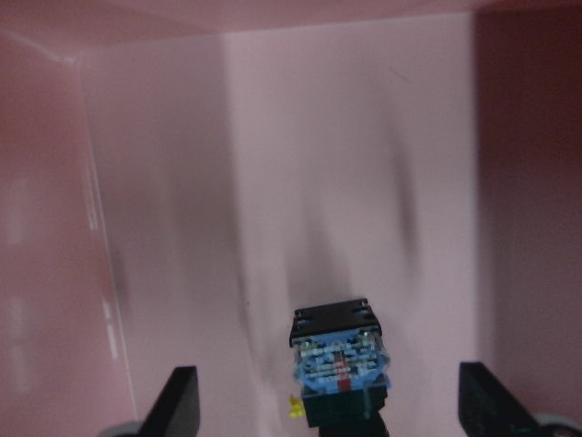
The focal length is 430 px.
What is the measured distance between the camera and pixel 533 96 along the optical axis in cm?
16.7

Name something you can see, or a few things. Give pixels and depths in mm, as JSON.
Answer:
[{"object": "button", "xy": [340, 361], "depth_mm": 160}]

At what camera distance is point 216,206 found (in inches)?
7.06

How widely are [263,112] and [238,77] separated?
0.054 feet

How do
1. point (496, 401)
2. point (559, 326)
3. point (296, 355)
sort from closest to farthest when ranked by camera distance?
point (496, 401)
point (296, 355)
point (559, 326)

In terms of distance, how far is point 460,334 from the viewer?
0.19 m

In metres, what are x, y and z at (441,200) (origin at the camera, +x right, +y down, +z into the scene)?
(0.062, -0.007, 0.176)

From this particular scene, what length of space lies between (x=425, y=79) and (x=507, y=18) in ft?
0.12

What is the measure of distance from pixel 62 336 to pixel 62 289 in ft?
0.07

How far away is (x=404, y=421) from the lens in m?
0.20

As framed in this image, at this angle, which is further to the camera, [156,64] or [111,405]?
[111,405]

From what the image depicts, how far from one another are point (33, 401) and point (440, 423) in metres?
0.18

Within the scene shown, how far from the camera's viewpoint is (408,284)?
0.18 metres

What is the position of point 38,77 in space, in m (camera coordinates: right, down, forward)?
(-0.101, -0.056, 0.171)

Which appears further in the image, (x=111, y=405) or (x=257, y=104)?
(x=111, y=405)

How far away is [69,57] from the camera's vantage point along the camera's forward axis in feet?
0.56

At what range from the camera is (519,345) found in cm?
18.7

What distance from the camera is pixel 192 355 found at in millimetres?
192
